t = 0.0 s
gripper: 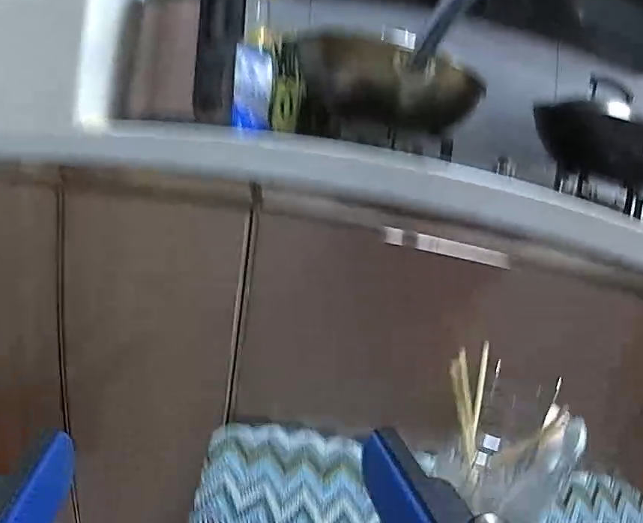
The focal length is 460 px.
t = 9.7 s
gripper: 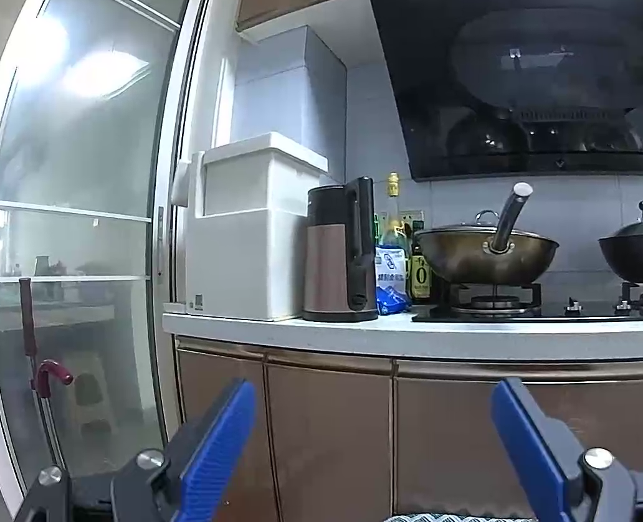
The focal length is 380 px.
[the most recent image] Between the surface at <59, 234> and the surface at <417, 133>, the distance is 0.993 metres.
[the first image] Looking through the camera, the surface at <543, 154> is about 0.986 metres away.
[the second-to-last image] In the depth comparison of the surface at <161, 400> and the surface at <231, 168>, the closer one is the surface at <231, 168>.
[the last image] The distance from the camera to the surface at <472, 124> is 0.944 metres.
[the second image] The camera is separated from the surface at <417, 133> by 1.023 metres.
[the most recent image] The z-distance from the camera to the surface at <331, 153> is 1.170 metres.
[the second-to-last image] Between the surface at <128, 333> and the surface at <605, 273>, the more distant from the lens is the surface at <128, 333>.
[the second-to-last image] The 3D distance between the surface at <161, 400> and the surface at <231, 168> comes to 0.323 metres.
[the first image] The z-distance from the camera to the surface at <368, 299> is 0.509 metres.
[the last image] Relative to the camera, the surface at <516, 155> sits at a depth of 0.955 metres.
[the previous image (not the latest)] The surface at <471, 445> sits 0.393 metres from the camera.
